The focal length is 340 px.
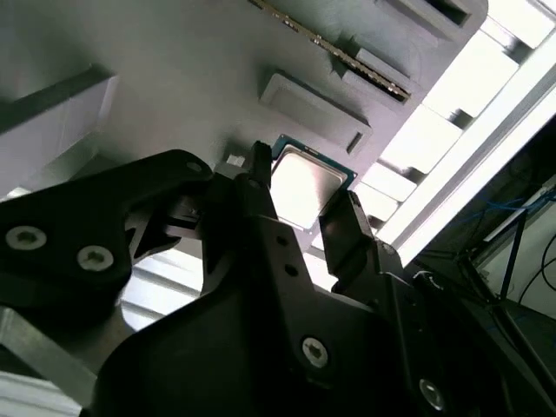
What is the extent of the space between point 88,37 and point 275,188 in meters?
0.12

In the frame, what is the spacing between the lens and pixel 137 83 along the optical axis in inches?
6.83

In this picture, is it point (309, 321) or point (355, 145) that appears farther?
point (355, 145)

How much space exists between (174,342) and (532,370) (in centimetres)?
114.3

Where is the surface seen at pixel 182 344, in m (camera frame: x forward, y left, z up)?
(0.061, 0.017, -0.025)

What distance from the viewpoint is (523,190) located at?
3.822 ft

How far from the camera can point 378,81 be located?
0.489ft

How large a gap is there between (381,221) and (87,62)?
0.19m

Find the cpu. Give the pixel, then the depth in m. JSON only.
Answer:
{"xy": [306, 181], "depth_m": 0.149}

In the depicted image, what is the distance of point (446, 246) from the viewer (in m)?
1.31

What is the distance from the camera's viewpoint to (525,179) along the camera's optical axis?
114.3 cm

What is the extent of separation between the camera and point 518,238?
102.5 centimetres

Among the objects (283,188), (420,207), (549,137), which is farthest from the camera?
(549,137)

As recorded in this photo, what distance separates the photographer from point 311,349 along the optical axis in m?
0.06

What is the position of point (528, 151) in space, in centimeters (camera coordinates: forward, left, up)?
(105.0, -77.7, 17.0)

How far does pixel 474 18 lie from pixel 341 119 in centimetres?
6.7

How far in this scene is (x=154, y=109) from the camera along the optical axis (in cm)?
18.0

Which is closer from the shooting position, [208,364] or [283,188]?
[208,364]
